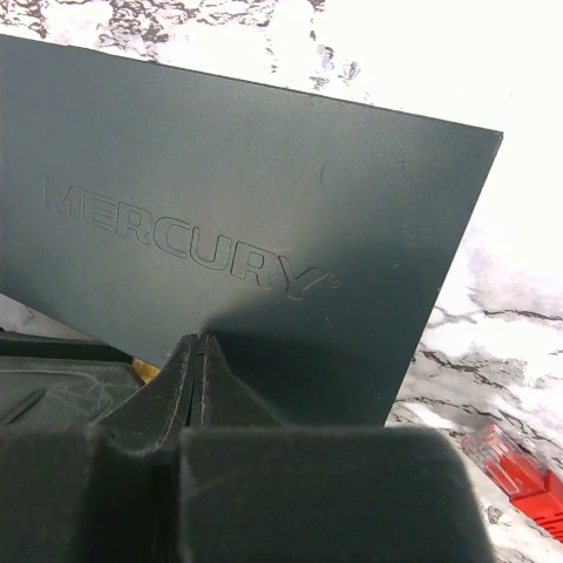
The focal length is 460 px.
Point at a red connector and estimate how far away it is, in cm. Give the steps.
Position in the image: (533, 487)
Endpoints: (517, 507), (549, 469)
Size in pixels = sqrt((549 - 517)^2 + (507 - 469)^2) = 50 px
Physical size ≈ 1.5 cm
Distance from the camera = focal length * physical size / size in pixels = 460 * 1.5 / 50 = 13.8 cm
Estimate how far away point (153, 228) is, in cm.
14.7
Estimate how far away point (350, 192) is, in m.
0.116
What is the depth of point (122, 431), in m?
0.075
